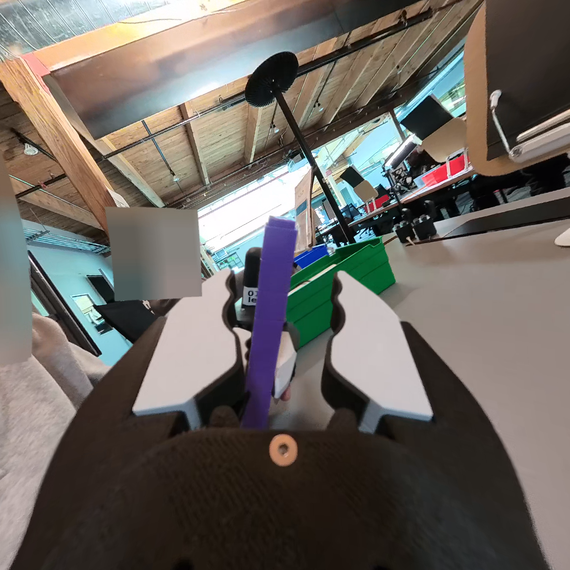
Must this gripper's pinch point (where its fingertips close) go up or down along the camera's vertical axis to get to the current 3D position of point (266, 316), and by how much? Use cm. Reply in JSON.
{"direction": "down", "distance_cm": 2.6}

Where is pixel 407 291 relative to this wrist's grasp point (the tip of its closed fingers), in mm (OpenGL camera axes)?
(226, -18, -295)

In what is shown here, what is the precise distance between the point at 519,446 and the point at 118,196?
2328 mm

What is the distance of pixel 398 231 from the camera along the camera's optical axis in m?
0.762

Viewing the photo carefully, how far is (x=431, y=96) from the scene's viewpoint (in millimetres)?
1537

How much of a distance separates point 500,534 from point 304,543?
0.036m

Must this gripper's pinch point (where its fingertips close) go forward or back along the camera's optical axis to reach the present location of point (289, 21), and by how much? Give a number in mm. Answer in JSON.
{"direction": "forward", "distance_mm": 2016}

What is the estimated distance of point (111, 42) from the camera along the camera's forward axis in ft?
5.930

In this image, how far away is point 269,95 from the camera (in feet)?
5.523

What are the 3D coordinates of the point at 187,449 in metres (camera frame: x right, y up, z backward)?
(-0.020, -0.034, -0.050)

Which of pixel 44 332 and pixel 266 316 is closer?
pixel 266 316

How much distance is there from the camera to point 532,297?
0.262 meters

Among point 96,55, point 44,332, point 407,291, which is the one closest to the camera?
point 44,332

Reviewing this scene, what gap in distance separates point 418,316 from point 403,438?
13.06 inches

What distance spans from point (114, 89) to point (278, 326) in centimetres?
269.8

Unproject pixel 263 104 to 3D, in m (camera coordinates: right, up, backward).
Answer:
(-0.155, 1.324, -1.749)

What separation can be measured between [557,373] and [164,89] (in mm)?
2732

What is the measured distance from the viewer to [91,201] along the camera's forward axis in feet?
5.572

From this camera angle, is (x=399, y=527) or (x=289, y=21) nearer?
(x=399, y=527)

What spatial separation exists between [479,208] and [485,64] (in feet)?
6.058

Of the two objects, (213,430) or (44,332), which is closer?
(213,430)

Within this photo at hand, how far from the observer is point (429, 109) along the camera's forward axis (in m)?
1.606

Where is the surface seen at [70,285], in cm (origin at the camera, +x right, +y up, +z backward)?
(-365.3, -1.3, -407.8)

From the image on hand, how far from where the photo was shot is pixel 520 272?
314 millimetres

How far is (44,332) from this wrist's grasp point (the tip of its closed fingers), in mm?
400

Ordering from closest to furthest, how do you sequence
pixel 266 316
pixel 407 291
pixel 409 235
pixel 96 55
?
1. pixel 266 316
2. pixel 407 291
3. pixel 409 235
4. pixel 96 55

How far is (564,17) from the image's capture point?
0.815ft
